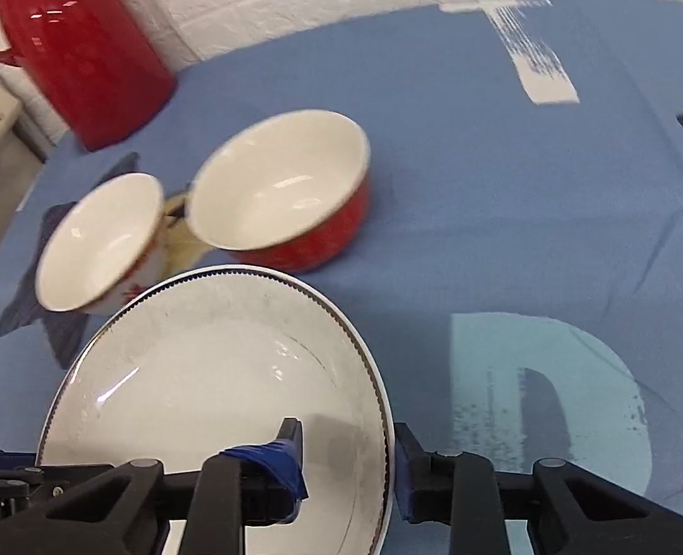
[request] Let me know the depth of pixel 404,337. I need it in centimeters. Round it.
[reply] Its depth is about 24 centimetres.
[request] depth from camera for pixel 600,473
I need it in centimeters. Round it.
[reply] It's about 17 centimetres away.
[request] What's the camera's distance to pixel 604,404? I need it in centimeters. Round it.
[reply] About 19 centimetres.
[request] pixel 552,239 further from lens than pixel 666,327
[reply] Yes.
[request] Tell me: pixel 541,97 or pixel 182,356, which is nearer the camera?
[reply] Pixel 182,356, by the look of it.
[request] Quick check: how far is pixel 604,404 from pixel 404,337? I need it in centimeters. Round it.
[reply] Close to 11 centimetres.
